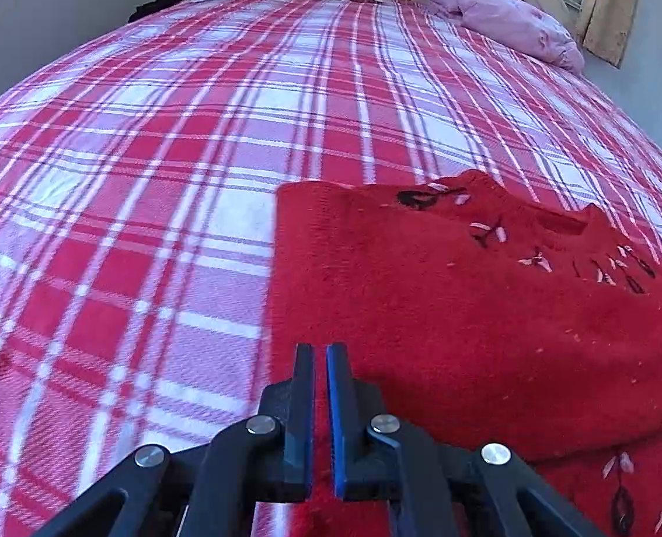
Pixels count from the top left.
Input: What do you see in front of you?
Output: I see my black gripper jaws over a red garment with dark and pale embroidered details, laid on a bed with a red, white and purplish plaid cover.
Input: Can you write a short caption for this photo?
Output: A red sweater lies on a plaid bed in front of a black gripper.
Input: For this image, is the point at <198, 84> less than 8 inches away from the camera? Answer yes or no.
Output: No.
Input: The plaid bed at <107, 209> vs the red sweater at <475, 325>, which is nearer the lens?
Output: The red sweater.
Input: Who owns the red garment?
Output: I can't tell from the photo.
